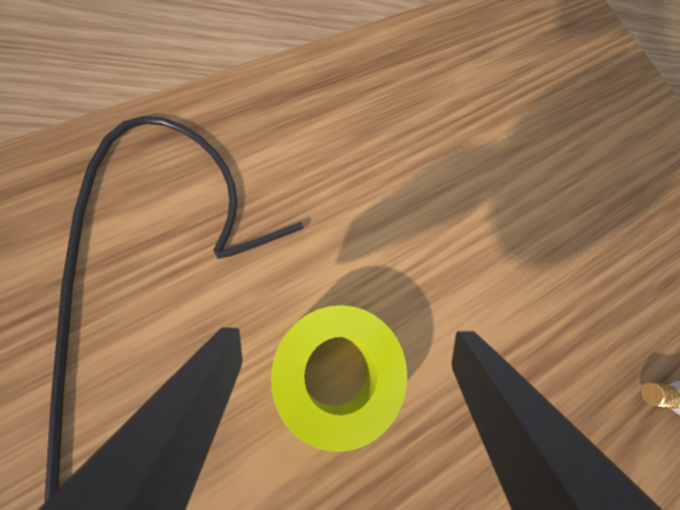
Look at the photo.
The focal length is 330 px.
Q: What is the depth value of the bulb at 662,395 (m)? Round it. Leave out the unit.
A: 0.17
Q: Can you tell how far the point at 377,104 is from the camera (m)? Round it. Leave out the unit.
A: 0.20
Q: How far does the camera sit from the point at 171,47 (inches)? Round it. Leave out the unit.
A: 7
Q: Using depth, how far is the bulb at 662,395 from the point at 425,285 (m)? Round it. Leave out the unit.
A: 0.13
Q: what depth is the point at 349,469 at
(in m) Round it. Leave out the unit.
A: 0.15
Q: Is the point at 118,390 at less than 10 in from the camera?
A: yes
